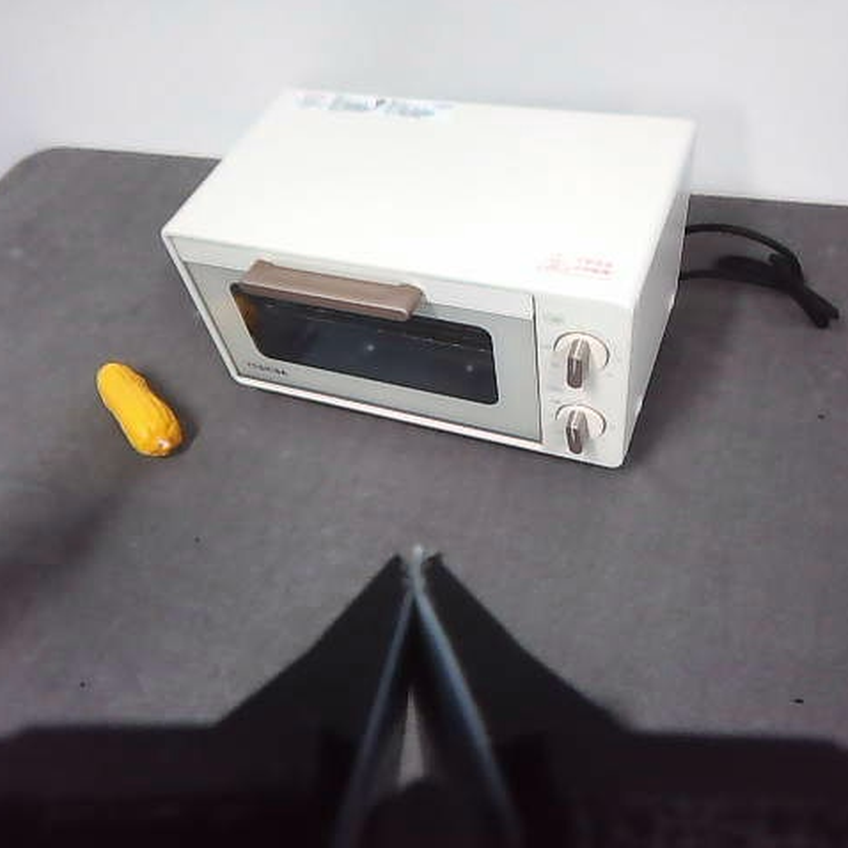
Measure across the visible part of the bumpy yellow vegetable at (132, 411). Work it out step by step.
Actual size: about 4.0 cm
Opposite edges: (118, 421), (156, 396)
Size in pixels = sqrt((156 - 118)^2 + (421 - 396)^2) = 45 px
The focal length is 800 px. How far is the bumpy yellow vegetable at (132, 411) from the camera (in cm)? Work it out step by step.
Distance from the camera = focal length * actual size / size in pixels = 800 * 4.0 / 45 = 71.1 cm
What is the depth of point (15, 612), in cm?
64.4
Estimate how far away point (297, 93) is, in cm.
70.1
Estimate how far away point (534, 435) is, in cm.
63.3
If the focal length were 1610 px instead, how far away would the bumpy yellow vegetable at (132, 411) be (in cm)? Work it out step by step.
Distance from the camera = focal length * actual size / size in pixels = 1610 * 4.0 / 45 = 143.1 cm
